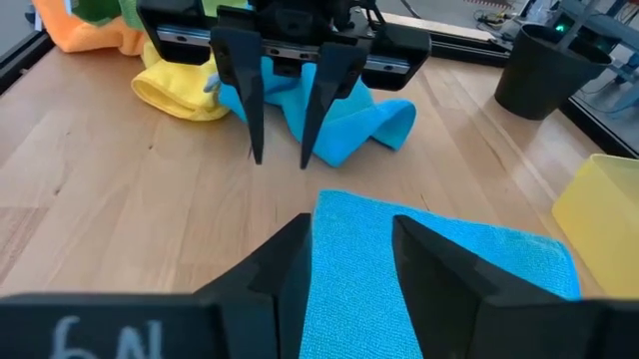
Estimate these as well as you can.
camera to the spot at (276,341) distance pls That's 2.7 inches.
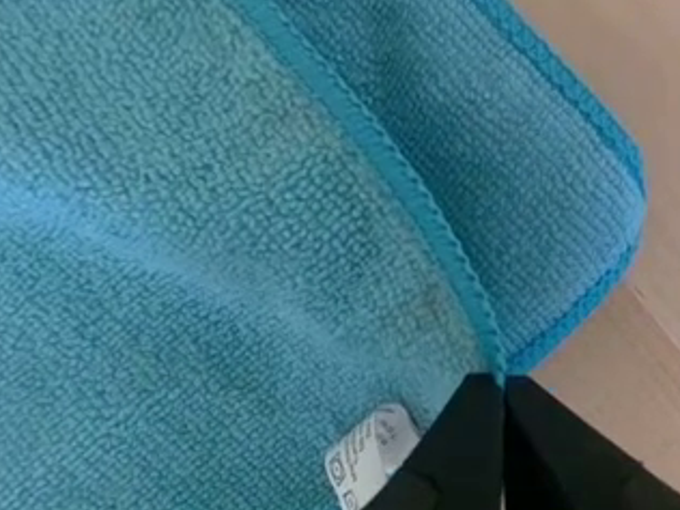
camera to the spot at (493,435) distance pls That's 3.1 inches.
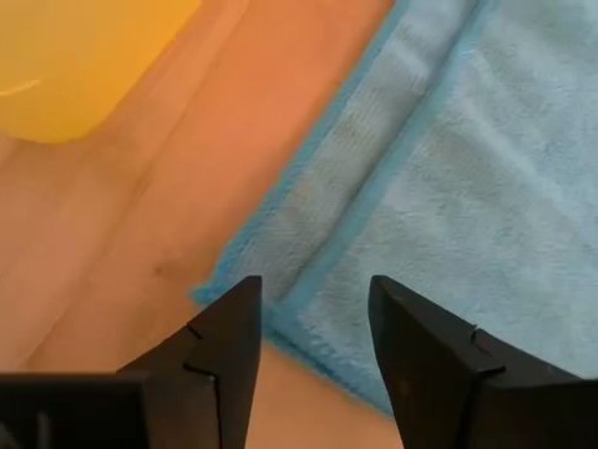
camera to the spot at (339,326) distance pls That's 4.9 inches.
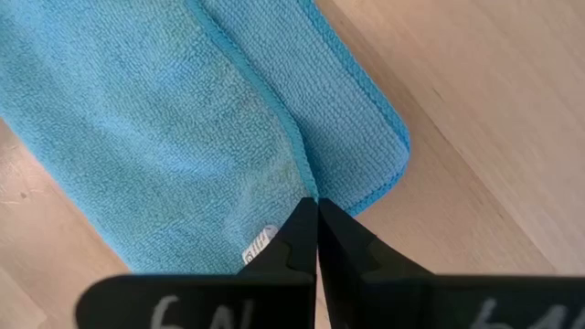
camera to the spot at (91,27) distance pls That's 5.3 inches.
